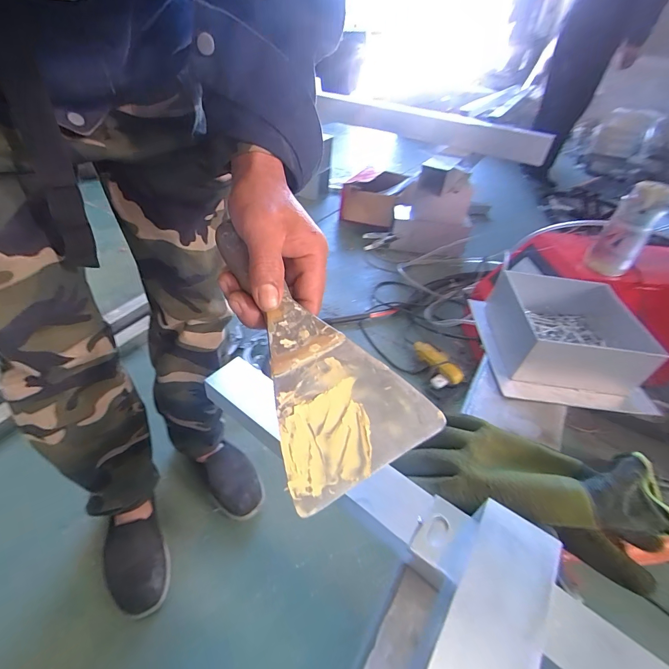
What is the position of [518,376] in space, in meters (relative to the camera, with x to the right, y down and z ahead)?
(0.234, 0.054, 0.477)

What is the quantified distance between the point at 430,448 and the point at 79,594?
687 mm

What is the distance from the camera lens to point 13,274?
0.38 meters

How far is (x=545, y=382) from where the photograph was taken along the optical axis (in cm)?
47.9

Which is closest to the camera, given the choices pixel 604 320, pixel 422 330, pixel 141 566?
pixel 604 320

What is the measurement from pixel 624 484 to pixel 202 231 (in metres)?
0.51

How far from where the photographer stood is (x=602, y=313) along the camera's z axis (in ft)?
1.76

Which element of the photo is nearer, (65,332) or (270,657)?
(65,332)

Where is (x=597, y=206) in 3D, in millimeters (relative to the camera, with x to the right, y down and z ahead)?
(1070, -525, 1549)

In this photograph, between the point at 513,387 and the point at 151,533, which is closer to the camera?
the point at 513,387

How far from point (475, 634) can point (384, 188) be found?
68.45 inches

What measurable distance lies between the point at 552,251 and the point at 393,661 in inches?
38.91

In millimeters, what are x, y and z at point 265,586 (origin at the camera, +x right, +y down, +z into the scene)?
(-124, 446, 637)

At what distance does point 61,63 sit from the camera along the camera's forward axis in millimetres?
301

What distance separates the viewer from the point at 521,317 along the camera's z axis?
0.48 metres

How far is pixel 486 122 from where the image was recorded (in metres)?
1.91

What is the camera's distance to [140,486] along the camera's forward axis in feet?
2.01

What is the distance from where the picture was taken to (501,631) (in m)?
0.21

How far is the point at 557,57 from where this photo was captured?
2.17 meters

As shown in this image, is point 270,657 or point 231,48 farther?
point 270,657

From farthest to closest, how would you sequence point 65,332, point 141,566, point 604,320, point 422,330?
point 422,330 > point 141,566 > point 604,320 > point 65,332

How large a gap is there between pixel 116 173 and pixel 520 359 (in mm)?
554

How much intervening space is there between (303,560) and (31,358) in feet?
1.84
